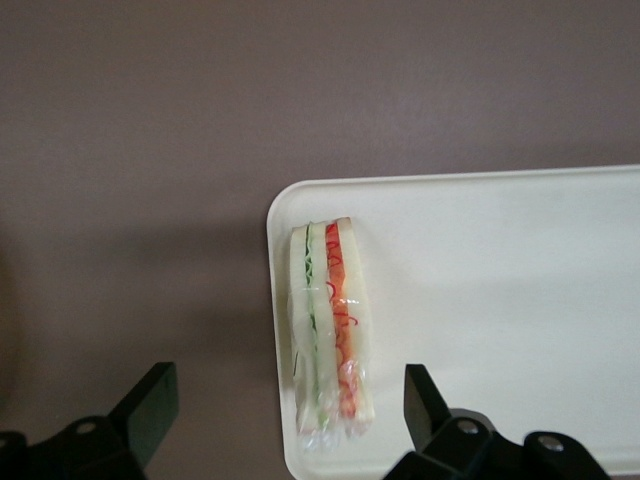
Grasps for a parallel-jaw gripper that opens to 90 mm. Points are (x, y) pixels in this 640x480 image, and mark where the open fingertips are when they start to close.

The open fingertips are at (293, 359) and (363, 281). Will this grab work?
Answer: No

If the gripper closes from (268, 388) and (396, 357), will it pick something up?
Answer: Yes

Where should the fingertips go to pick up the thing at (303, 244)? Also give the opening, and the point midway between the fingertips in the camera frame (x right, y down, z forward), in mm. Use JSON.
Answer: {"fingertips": [[274, 325], [381, 317]], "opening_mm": 72, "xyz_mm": [4, 51, 260]}

